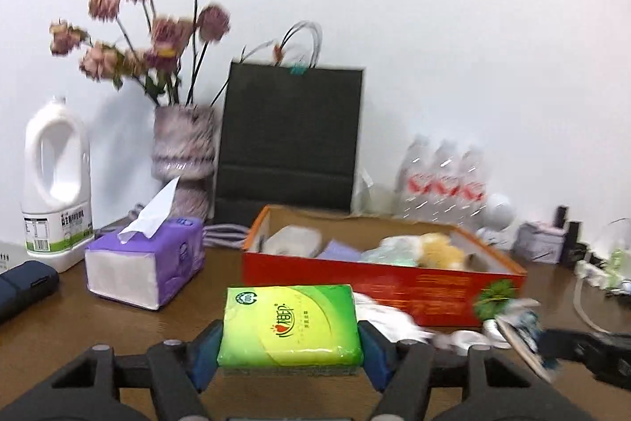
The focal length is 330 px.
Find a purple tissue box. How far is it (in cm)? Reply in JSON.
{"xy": [141, 271], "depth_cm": 31.3}
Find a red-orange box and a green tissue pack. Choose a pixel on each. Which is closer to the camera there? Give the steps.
Red-orange box: pixel (440, 298), depth ≈ 32.8 cm
Green tissue pack: pixel (297, 326), depth ≈ 14.1 cm
Compare the depths: 14.1 < 32.8
Closer: green tissue pack
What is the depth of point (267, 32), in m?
0.607
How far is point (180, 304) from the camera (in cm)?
34.9
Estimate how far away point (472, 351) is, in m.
0.089
